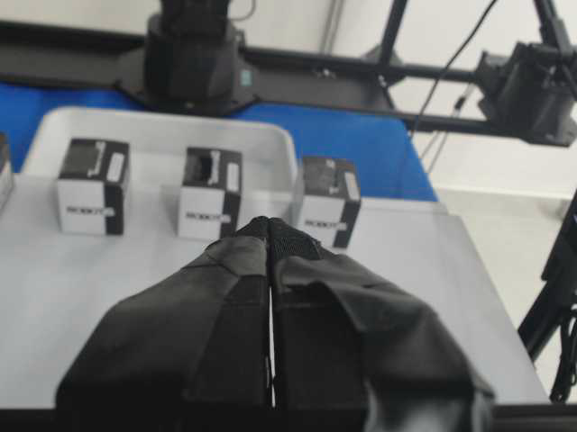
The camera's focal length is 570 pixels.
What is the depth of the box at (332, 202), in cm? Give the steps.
True size ≈ 4.6 cm
Endpoints: (303, 201), (360, 203)
Size in pixels = √((360 - 303)² + (203 - 201)²) = 57 px
Depth = focal length × true size / size in pixels = 570 × 4.6 / 57 = 46.0 cm
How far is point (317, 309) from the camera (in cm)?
8.9
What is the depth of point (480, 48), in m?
1.816
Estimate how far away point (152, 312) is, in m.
0.082
